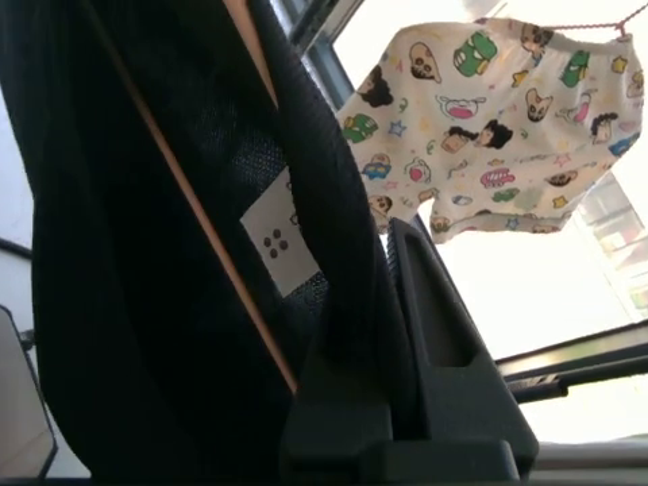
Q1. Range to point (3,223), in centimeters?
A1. 95.0 centimeters

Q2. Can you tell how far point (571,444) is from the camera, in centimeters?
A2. 112.4 centimeters

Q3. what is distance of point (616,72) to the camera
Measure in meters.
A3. 0.545 meters

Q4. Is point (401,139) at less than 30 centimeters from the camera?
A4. No

